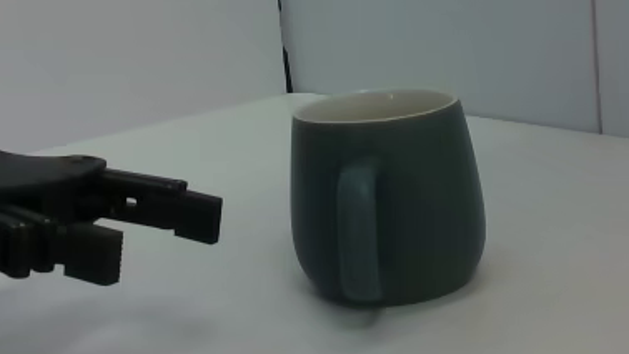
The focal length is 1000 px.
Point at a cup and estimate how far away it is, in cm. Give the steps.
Location: (386, 196)
Endpoints: (289, 207), (482, 191)
Size in the image = √((482 − 289)² + (207 − 191)²) = 194 px
True size ≈ 9.3 cm
Depth = focal length × true size ÷ size in the image = 1000 × 9.3 ÷ 194 = 47.9 cm
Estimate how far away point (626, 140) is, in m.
0.723
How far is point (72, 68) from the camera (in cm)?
94.2
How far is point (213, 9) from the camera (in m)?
1.022
